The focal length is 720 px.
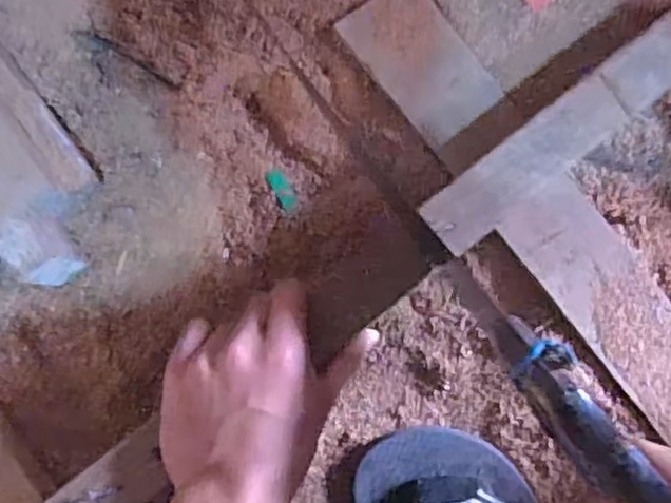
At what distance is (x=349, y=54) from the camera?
49.1 cm

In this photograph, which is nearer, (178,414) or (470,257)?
(178,414)

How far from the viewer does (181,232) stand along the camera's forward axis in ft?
1.610

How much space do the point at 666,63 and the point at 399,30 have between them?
17.3 cm

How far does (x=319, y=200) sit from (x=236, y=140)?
7.0cm

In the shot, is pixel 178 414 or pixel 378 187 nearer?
pixel 178 414

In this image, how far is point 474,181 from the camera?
1.365ft

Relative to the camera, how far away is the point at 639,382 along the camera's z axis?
1.471 ft

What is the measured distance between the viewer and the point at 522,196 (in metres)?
0.424

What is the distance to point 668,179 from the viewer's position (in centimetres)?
47.0

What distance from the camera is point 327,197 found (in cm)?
49.3

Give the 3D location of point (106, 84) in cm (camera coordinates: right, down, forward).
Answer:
(-15.2, -11.1, 50.2)

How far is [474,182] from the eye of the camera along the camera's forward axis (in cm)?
41.6

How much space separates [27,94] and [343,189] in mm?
208

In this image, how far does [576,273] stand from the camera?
18.09 inches

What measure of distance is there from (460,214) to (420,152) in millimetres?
76

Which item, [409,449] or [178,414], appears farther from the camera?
[409,449]

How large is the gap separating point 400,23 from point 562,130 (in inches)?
5.46

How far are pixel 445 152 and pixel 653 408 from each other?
216mm

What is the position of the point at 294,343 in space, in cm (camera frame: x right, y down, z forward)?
(-2.1, 4.9, 38.3)

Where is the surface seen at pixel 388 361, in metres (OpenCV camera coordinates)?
(0.037, 0.075, 0.485)
